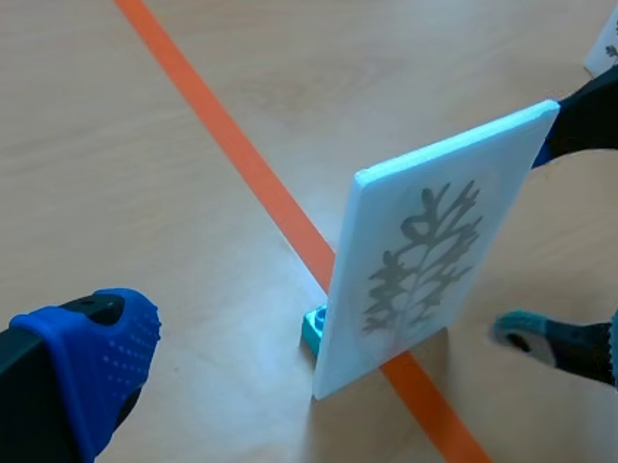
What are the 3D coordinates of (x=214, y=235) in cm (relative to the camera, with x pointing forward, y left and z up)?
(33.0, 5.3, -0.3)

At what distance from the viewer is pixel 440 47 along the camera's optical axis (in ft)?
1.477

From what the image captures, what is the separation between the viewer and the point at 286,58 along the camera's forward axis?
1.401 ft

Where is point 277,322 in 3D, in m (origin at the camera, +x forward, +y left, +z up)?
(0.299, 0.016, -0.048)

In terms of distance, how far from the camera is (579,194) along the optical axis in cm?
37.0

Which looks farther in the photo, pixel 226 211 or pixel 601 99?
pixel 226 211

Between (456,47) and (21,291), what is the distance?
0.349 metres

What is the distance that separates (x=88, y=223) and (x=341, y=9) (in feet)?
0.872

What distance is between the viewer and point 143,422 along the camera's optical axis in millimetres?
262

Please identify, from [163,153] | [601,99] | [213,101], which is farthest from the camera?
[213,101]

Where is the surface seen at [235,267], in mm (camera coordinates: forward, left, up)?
(318, 40, -20)

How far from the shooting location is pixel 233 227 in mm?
334

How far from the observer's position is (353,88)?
41.3cm

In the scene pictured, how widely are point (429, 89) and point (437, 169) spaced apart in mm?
251

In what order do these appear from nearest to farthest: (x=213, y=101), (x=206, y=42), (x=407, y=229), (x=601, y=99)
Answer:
(x=407, y=229) → (x=601, y=99) → (x=213, y=101) → (x=206, y=42)

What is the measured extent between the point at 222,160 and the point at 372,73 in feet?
0.447

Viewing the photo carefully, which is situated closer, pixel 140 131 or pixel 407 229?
pixel 407 229

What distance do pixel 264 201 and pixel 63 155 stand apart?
0.125 meters

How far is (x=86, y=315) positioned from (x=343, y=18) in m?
0.414

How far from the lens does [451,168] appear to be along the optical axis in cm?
19.1

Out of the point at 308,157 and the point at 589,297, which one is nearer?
the point at 589,297

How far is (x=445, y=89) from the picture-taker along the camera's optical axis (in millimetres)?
421

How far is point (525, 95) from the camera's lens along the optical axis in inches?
16.68
